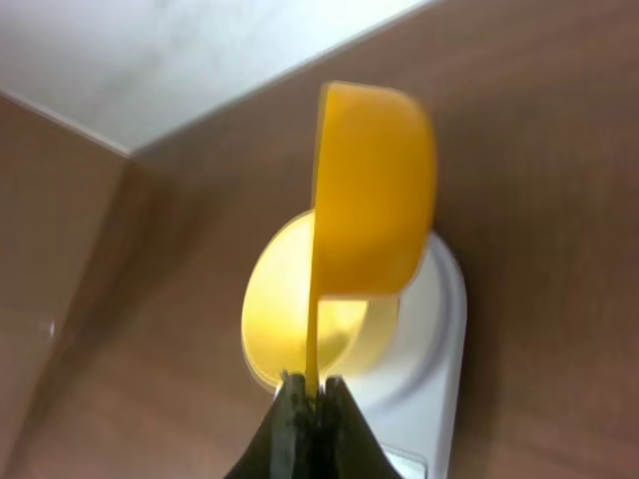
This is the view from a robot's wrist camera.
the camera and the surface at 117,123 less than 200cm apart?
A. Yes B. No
A

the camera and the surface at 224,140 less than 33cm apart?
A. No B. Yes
A

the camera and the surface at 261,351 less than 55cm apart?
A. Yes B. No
A

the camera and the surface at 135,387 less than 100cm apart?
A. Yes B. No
A

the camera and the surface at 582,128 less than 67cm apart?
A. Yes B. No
A

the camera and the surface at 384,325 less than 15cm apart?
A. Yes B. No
B

